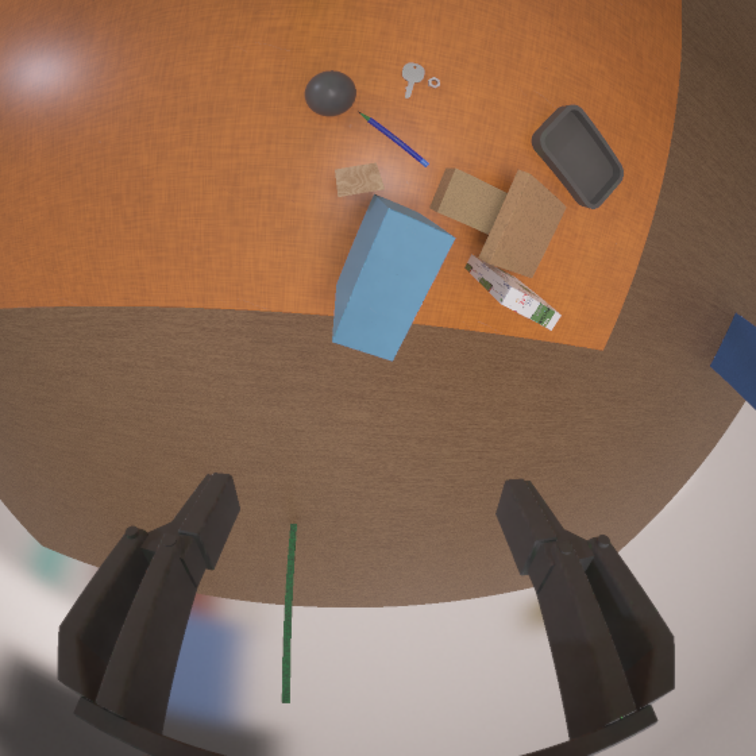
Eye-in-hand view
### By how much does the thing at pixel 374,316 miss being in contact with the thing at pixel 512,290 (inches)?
4 inches

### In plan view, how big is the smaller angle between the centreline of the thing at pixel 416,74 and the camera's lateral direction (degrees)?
77°

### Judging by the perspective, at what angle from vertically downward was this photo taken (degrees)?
35°

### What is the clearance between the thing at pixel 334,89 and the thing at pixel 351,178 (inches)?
3 inches

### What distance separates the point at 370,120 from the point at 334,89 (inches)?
3 inches

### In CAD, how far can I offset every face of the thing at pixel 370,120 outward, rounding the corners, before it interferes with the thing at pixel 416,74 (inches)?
2 inches

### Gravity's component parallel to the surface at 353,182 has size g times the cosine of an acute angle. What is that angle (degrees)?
29°

